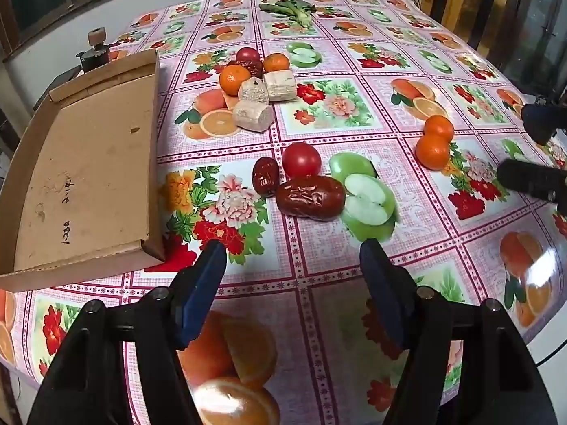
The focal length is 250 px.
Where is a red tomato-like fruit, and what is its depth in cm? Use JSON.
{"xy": [301, 160], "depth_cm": 18.5}
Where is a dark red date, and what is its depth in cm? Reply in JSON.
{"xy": [312, 196], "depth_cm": 16.4}
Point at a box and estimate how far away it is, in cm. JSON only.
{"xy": [77, 209], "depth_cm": 16.5}
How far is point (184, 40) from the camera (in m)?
0.389
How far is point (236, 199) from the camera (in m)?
0.189
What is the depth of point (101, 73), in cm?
26.9
